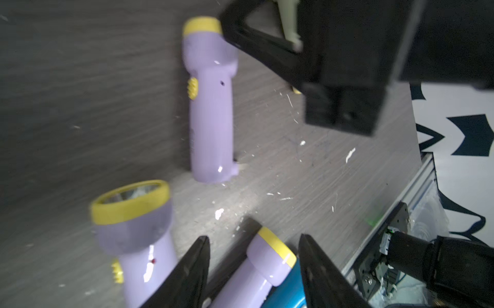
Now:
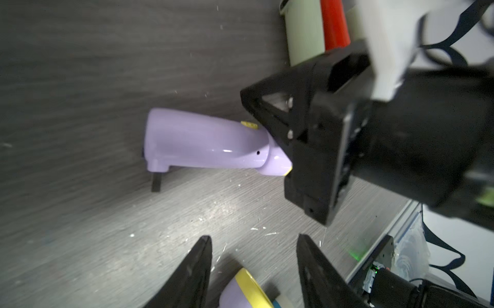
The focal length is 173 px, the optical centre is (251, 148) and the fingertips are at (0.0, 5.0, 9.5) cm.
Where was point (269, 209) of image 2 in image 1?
[281, 176]
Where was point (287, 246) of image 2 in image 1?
[301, 210]
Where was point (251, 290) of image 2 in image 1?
[275, 241]
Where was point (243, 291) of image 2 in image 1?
[268, 242]
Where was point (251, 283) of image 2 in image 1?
[274, 237]
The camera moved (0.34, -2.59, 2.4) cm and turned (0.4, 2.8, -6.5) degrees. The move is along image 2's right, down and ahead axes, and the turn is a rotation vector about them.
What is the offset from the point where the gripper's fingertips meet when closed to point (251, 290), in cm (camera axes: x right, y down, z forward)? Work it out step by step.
Match in image 1: (275, 241)
Lens distortion: small
Corrected for the turn = (275, 241) rotated by (-0.4, -2.8, 6.5) degrees = (256, 244)
Disparity in y = 244 - 290 = -46 px
Pixels from centre = 244 - 148 = 96 px
Depth = (focal length * move down - pixels from centre * move ahead) / disparity = (173 * (-2.59) - 96 * 2.4) / (-46) = (-448.07 - 230.4) / (-46) = -678.47 / (-46) = 14.7 cm
Right of the camera ~ 0.0 cm
Down from the camera ~ 11.4 cm
Offset = (right, down, depth) - fingertips = (0.0, 11.4, 14.7) - (0.0, 5.0, 9.5) = (0.0, 6.4, 5.2) cm
Between the fingers? no
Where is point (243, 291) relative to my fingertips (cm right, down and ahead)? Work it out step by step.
Match in image 1: (268, 242)
Lens distortion: small
Corrected for the turn = (268, 242) rotated by (-0.4, -2.8, 6.5) degrees = (249, 244)
Disparity in y = 244 - 291 = -47 px
Pixels from centre = 244 - 148 = 96 px
Depth = (focal length * move down - pixels from centre * move ahead) / disparity = (173 * (-2.59) - 96 * 2.4) / (-47) = (-448.07 - 230.4) / (-47) = -678.47 / (-47) = 14.4 cm
Right of the camera ~ -0.7 cm
Down from the camera ~ 11.2 cm
Offset = (right, down, depth) - fingertips = (-0.7, 11.2, 14.4) - (0.0, 5.0, 9.5) = (-0.7, 6.2, 4.9) cm
Between the fingers? no
